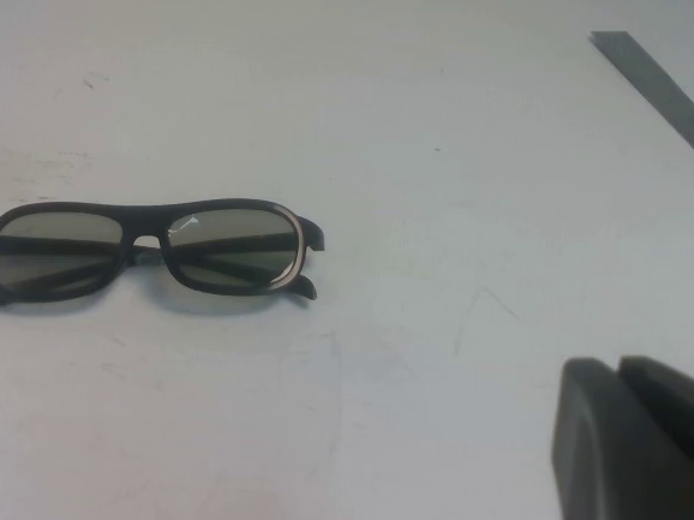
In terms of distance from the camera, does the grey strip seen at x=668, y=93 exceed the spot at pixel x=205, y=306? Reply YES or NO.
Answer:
YES
